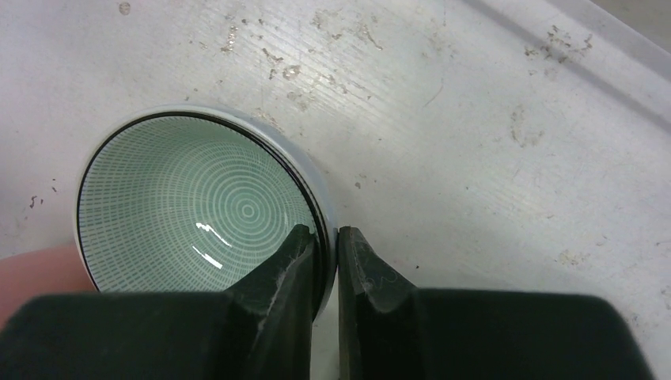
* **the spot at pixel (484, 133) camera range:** 20.1 cm
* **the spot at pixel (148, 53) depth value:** 19.5 cm
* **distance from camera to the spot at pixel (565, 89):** 19.6 cm
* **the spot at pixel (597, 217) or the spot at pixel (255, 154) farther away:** the spot at pixel (597, 217)
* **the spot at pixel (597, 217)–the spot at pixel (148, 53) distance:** 28.5 cm
